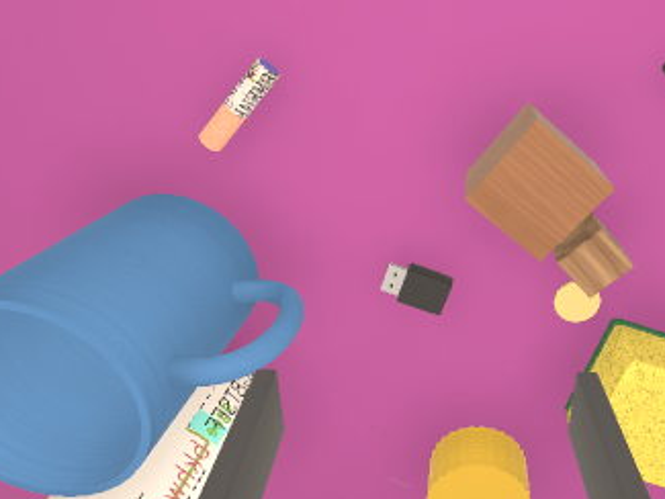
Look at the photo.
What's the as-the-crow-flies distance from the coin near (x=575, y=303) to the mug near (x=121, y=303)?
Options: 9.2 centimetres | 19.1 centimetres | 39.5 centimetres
19.1 centimetres
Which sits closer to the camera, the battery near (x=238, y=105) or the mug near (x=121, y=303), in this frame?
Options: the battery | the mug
the mug
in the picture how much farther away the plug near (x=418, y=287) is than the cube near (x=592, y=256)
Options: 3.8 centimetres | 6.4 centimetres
3.8 centimetres
